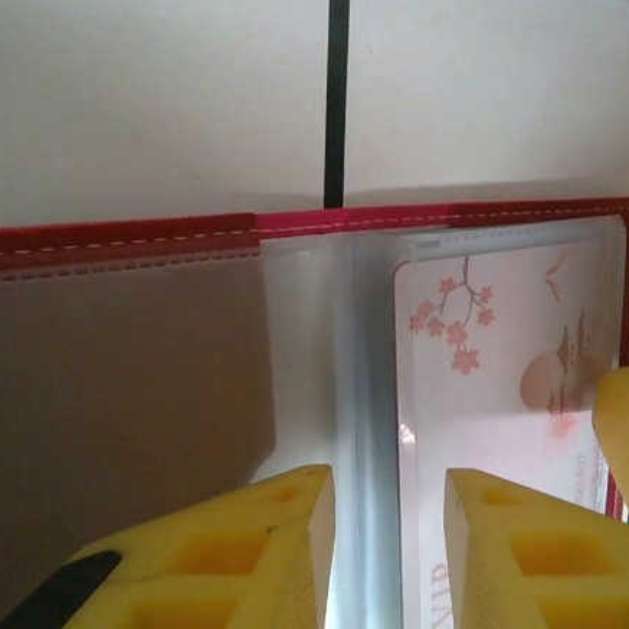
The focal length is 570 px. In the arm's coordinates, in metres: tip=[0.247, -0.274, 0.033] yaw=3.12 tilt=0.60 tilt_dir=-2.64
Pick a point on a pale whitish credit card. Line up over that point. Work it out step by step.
Pale whitish credit card: at (507, 334)
Where the gripper would land: (344, 454)
Error right in the picture ≈ 0.035 m
Error up in the picture ≈ 0.020 m
Picture right, in the arm's axes = (cos(yaw), sin(yaw)) = (cos(3.12), sin(3.12)) = (-1.000, 0.022)
Picture up, in the arm's axes = (-sin(yaw), cos(yaw)) = (-0.022, -1.000)
Move = error right × picture right + error up × picture up = 0.035 × (-1.000, 0.022) + 0.020 × (-0.022, -1.000) = (-0.035, -0.019) m
New position = tip + move = (0.247, -0.274) + (-0.035, -0.019) = (0.212, -0.293) m
Distance to move = √((-0.035)² + (-0.019)²) = 0.040 m
Lined up before moving (within 0.02 m)? 0.040 ≥ 0.02, so no
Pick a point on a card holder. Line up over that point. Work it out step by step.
Card holder: at (127, 370)
Where the gripper would land: (344, 454)
Error right in the picture ≈ -0.036 m
Error up in the picture ≈ 0.021 m
Picture right, in the arm's axes = (cos(yaw), sin(yaw)) = (cos(3.12), sin(3.12)) = (-1.000, 0.022)
Picture up, in the arm's axes = (-sin(yaw), cos(yaw)) = (-0.022, -1.000)
Move = error right × picture right + error up × picture up = -0.036 × (-1.000, 0.022) + 0.021 × (-0.022, -1.000) = (0.036, -0.022) m
New position = tip + move = (0.247, -0.274) + (0.036, -0.022) = (0.283, -0.296) m
Distance to move = √(0.036² + (-0.022)²) = 0.042 m
Lined up before moving (within 0.02 m)? 0.042 ≥ 0.02, so no
